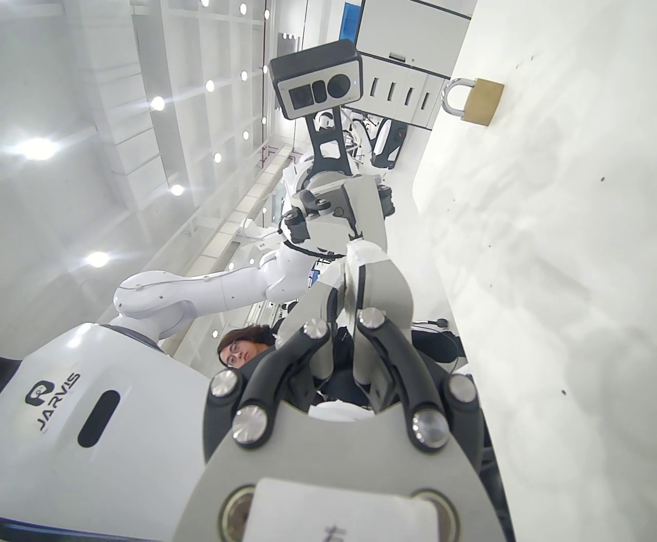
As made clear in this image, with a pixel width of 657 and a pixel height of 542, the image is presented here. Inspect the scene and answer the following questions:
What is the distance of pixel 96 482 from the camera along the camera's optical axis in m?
0.26

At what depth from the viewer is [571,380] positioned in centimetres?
14.9

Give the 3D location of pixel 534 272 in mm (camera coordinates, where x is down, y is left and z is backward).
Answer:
(9, -168, -195)

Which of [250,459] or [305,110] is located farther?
[305,110]

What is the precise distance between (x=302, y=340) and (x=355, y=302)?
3.2 centimetres

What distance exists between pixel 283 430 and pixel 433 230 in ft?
1.29

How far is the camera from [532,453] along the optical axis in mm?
166

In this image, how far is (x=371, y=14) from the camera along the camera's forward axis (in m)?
1.73

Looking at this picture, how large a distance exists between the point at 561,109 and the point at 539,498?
11.67 inches

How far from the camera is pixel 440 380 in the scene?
73 mm

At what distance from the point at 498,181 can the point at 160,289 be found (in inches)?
24.54

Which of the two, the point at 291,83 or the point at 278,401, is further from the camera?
the point at 291,83

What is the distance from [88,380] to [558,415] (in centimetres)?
52.4

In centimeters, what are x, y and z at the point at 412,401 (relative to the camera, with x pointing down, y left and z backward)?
(3.6, -2.2, -6.3)

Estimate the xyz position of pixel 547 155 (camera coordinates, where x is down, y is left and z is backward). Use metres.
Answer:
(-0.090, -0.185, -0.199)

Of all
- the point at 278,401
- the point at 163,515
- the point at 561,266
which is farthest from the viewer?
the point at 163,515

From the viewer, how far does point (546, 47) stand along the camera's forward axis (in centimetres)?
20.6

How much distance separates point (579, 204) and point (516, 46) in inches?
8.61

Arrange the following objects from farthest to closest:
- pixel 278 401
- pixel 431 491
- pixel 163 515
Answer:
1. pixel 163 515
2. pixel 278 401
3. pixel 431 491

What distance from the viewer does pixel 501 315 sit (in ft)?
0.74

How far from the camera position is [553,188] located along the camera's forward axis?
18.9 cm

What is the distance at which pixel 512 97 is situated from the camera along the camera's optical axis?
9.94 inches

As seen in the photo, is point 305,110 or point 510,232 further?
point 510,232
